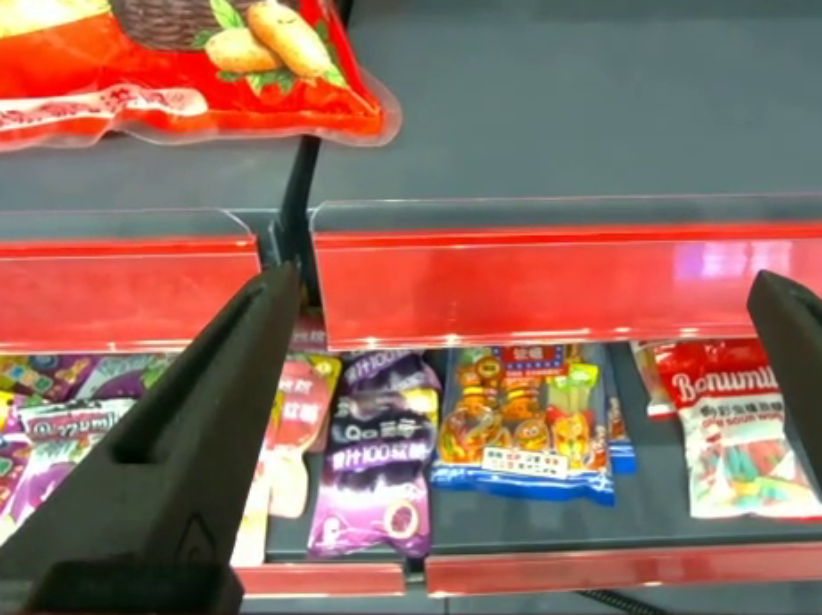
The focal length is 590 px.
| the purple packet width estimate (inches) | 3.5 |
| the purple packet maximum length (inches) | 5.2 |
| the red snack bag depth (from camera) (inches) | 7.6 |
